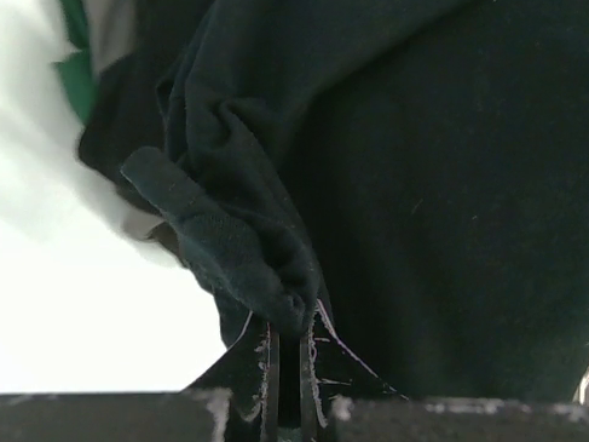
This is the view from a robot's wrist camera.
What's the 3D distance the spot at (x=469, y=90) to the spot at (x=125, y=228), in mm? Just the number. 264
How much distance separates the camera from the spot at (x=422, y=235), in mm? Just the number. 183
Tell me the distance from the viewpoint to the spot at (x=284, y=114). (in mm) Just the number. 171
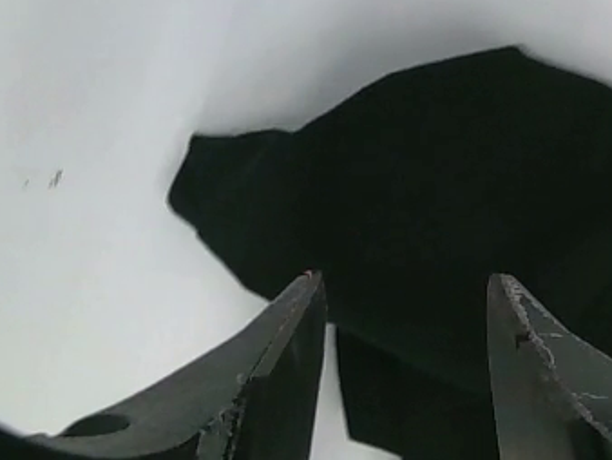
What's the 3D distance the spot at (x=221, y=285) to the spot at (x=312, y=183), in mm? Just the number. 71
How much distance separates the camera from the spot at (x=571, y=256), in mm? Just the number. 253
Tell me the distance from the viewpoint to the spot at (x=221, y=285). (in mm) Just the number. 327
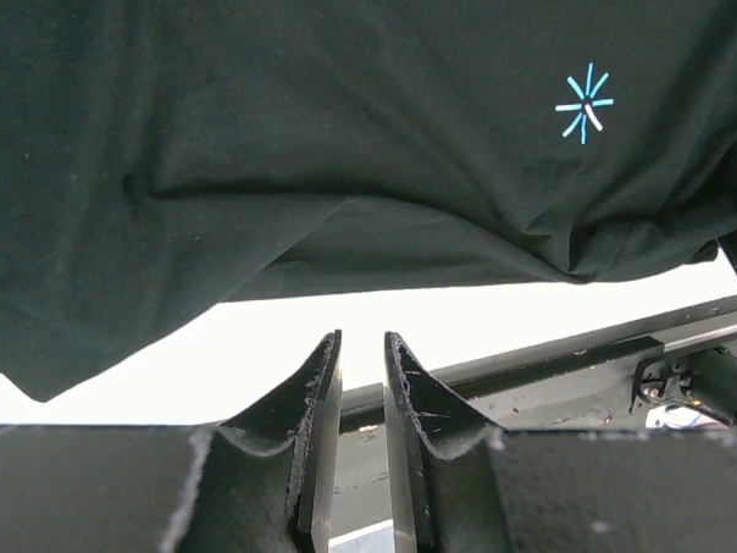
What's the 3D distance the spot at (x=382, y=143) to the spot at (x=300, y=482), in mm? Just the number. 245
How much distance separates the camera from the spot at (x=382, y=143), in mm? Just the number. 288
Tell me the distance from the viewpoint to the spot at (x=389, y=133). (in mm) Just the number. 287
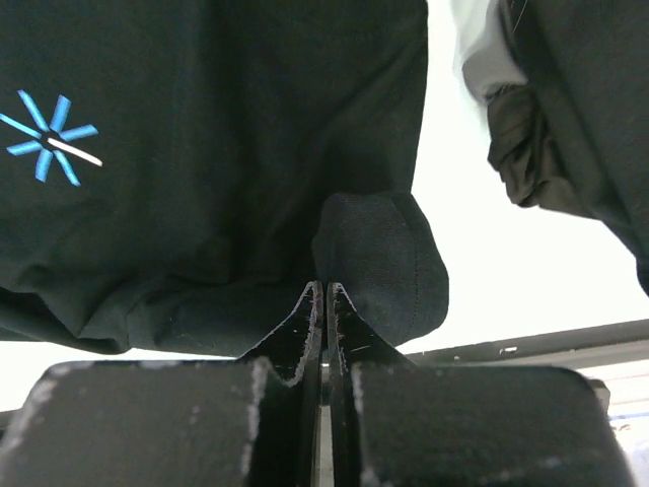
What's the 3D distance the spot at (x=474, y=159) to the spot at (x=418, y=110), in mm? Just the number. 48
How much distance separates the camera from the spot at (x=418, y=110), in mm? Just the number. 216
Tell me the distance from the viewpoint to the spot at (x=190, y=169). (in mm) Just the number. 220
